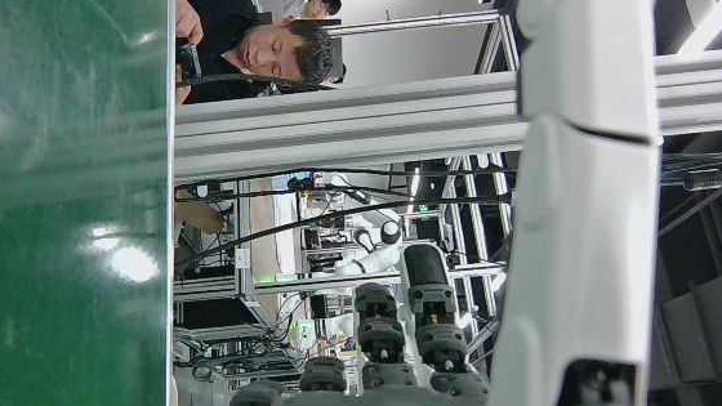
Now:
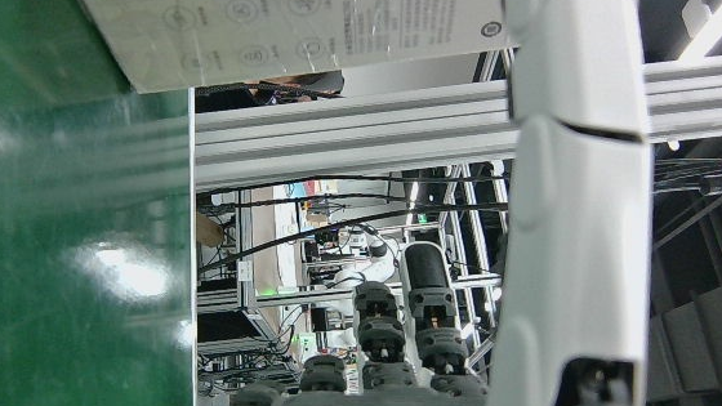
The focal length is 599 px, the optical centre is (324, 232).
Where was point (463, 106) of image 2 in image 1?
[465, 97]
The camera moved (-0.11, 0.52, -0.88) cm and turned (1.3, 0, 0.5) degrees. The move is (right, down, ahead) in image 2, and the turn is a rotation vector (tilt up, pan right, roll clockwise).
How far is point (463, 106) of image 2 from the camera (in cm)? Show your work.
Match in image 1: (465, 97)
Lens distortion: small
Corrected for the turn = (465, 97) rotated by (-1.3, 0, -0.5) degrees = (463, 110)
Shift in y = 110 − 106 = 4 px, too small to triangulate
Depth ≈ 49.3 cm
